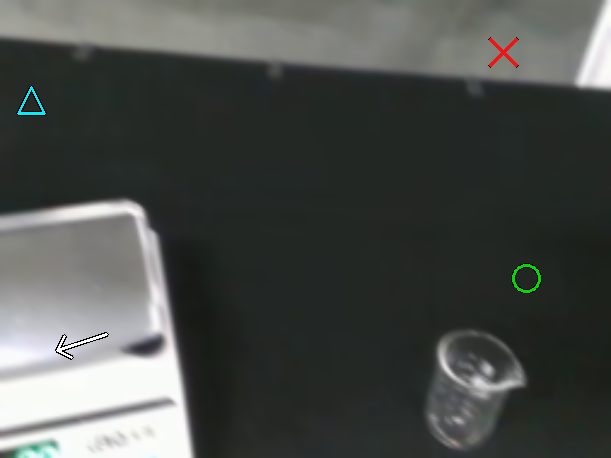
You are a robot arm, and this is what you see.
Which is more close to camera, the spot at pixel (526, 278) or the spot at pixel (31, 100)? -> spot at pixel (526, 278)
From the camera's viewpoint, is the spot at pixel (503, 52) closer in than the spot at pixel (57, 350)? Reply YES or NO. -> NO.
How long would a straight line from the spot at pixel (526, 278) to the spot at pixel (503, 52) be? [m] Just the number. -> 0.655
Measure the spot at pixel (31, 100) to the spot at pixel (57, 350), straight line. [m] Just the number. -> 0.455
